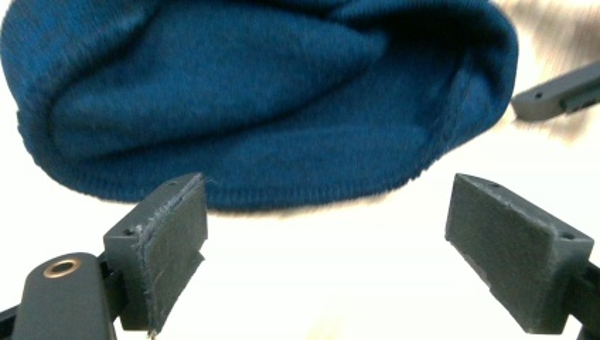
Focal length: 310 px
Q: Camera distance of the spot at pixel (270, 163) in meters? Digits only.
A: 0.142
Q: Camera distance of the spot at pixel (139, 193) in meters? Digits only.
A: 0.129
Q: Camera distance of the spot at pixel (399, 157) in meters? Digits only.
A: 0.139
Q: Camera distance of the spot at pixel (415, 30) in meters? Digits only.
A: 0.161
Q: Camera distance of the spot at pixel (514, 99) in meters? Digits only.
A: 0.160
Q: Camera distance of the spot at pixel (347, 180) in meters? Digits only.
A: 0.139
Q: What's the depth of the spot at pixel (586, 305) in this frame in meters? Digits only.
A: 0.061
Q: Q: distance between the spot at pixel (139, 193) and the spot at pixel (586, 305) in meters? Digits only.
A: 0.143
